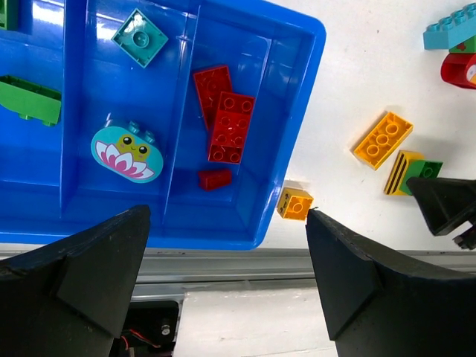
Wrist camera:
If this photo were rotated 180 degrees, would the yellow brick at (390, 132) end up right of centre?
(A) yes
(B) no
Answer:
(B) no
When painting this scene from back to front, would the green lego at (24, 97) be painted before the yellow brick at (390, 132)?
(A) yes
(B) no
Answer:
(B) no
When painting this scene from back to front, would the yellow brick at (390, 132) be painted before the green lego at (24, 97)?
(A) no
(B) yes
Answer:
(B) yes
If a tape measure were stretched from the green lego at (24, 97) to the small green plastic brick at (139, 37), which way would it unroll in the image, left or right?
(A) left
(B) right
Answer:
(B) right
If a detector's box for the yellow brick at (390, 132) landed squarely on the small green plastic brick at (139, 37), is the box displaced to the left or right of where it belongs?
(A) left
(B) right
Answer:
(A) left
